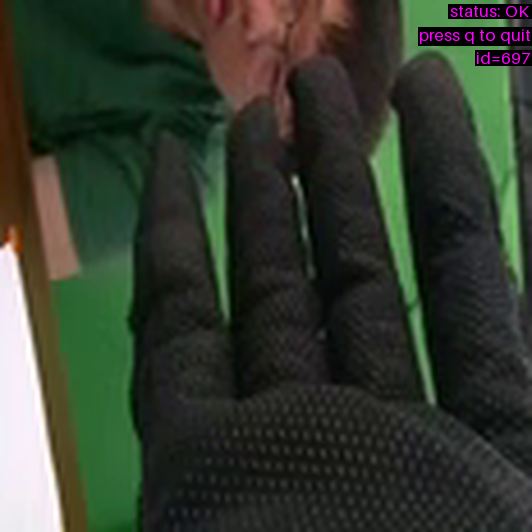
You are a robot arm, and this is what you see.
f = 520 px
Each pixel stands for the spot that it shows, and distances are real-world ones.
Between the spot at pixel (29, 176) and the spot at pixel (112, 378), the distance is 3.2 feet.
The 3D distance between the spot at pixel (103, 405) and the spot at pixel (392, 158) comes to 3.0 feet.
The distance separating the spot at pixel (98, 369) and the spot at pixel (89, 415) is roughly 0.2 feet.
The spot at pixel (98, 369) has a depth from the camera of 4.6 feet.
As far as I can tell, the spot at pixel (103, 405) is 4.7 feet from the camera.
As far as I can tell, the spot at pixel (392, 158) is 5.1 feet from the camera.
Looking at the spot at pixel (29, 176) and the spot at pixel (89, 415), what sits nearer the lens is the spot at pixel (29, 176).
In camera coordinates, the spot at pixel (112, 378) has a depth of 4.7 feet.
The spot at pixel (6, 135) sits 1.5 feet from the camera.
